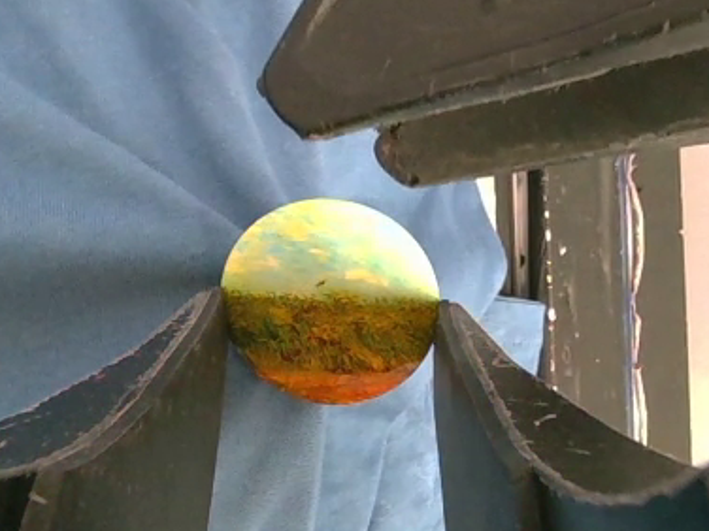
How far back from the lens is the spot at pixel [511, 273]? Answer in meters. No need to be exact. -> 0.35 meters
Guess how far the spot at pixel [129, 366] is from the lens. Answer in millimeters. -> 105 millimeters
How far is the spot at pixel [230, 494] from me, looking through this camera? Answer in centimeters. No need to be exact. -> 25 centimeters
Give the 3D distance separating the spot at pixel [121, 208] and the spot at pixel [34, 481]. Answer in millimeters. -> 179 millimeters
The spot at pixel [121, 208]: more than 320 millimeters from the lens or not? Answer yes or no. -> No
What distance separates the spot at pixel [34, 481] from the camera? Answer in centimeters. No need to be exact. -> 6 centimeters
